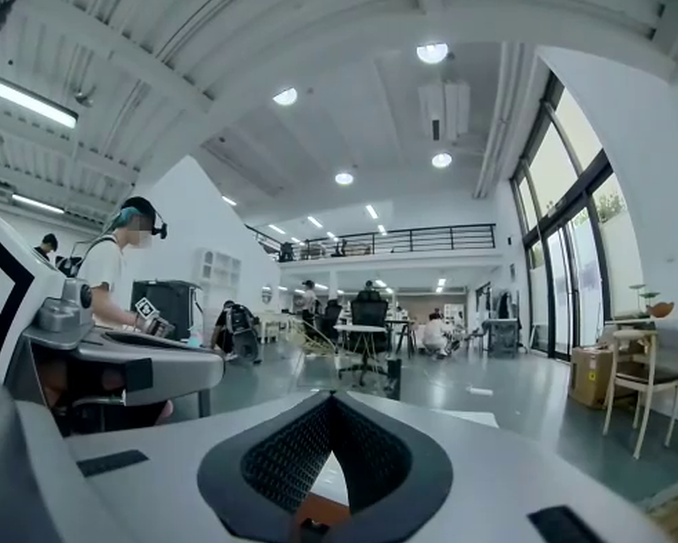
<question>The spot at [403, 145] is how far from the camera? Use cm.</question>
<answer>527.3 cm</answer>
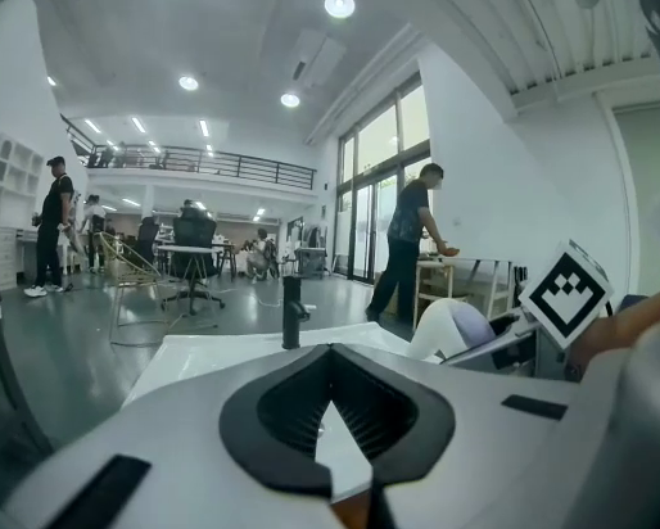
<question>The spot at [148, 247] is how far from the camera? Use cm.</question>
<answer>253.7 cm</answer>
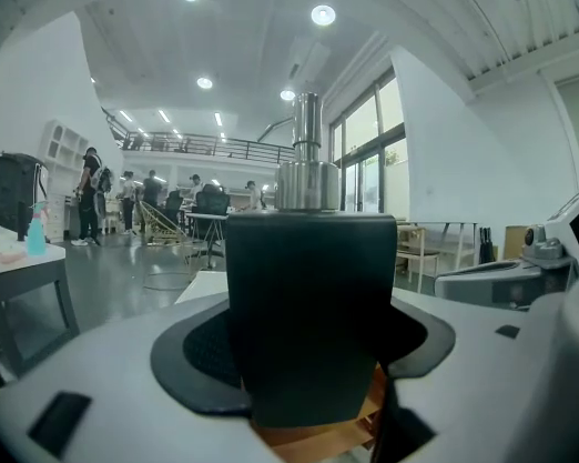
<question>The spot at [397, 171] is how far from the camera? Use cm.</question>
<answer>294.2 cm</answer>
